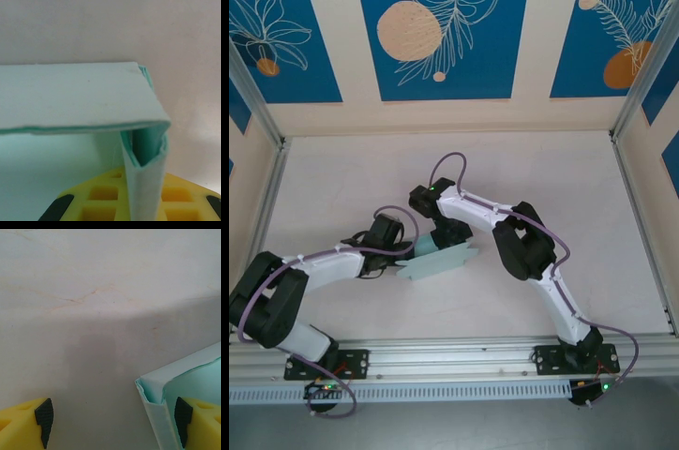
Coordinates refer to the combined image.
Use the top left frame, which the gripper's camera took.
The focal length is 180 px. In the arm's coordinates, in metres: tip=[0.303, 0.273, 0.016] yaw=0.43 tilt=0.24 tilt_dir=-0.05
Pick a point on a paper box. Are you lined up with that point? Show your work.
Paper box: at (68, 95)
Where the gripper would land: (139, 170)
Error right in the image ≈ -0.022 m
Error up in the image ≈ 0.057 m
Image right, in the arm's axes = (cos(yaw), sin(yaw)) = (cos(0.43), sin(0.43)) = (0.909, 0.417)
Image up, in the arm's axes = (-sin(yaw), cos(yaw)) = (-0.417, 0.909)
Move = error right × image right + error up × image up = -0.022 × (0.909, 0.417) + 0.057 × (-0.417, 0.909) = (-0.044, 0.043) m
New position = tip + move = (0.303, 0.273) + (-0.044, 0.043) = (0.259, 0.316) m
Length of the move = √((-0.044)² + 0.043²) = 0.062 m
Lined up (within 0.02 m)? 0.062 ≥ 0.02, so no
